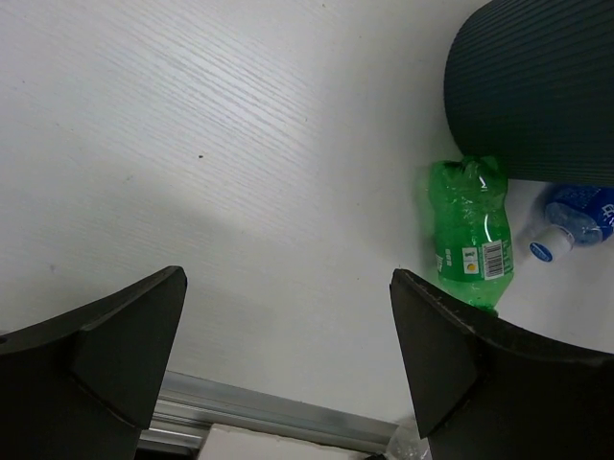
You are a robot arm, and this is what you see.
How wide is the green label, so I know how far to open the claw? It's about 3.0 cm across.
